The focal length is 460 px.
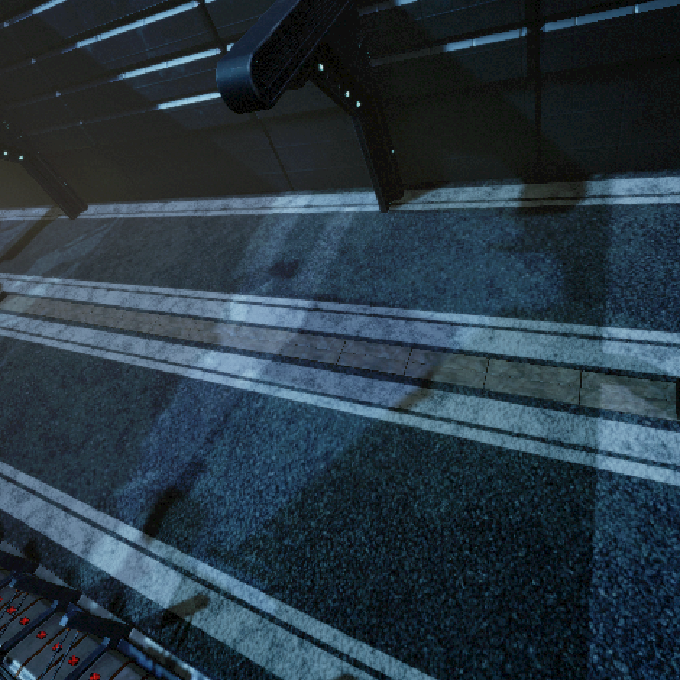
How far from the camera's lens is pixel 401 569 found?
6.33 metres

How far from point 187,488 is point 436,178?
8233 millimetres

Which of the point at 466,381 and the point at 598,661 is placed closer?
the point at 598,661

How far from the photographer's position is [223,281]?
10.9m

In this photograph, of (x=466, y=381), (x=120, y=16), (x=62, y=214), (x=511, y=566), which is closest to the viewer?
(x=511, y=566)

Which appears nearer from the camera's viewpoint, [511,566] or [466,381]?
[511,566]

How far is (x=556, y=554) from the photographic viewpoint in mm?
5970

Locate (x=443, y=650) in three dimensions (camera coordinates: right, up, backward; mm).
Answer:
(1123, -3458, -5751)

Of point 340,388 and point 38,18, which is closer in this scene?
point 340,388

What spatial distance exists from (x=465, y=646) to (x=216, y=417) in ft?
16.7

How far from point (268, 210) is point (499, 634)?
10.1 m

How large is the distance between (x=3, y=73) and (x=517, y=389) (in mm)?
15439

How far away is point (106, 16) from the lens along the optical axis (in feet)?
30.3

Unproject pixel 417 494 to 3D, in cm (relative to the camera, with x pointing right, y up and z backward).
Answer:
(103, -209, -680)

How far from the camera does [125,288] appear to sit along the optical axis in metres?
12.1

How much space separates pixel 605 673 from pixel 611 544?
125 cm

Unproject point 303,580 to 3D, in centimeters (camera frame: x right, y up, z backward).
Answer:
(-54, -320, -658)

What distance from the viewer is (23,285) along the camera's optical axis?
45.9 ft

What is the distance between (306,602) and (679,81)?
31.5ft

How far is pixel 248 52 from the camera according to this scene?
547 cm

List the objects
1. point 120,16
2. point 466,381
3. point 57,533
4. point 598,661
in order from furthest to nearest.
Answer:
point 120,16, point 57,533, point 466,381, point 598,661

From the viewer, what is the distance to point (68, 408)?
9942 mm

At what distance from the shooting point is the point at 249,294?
34.0 ft
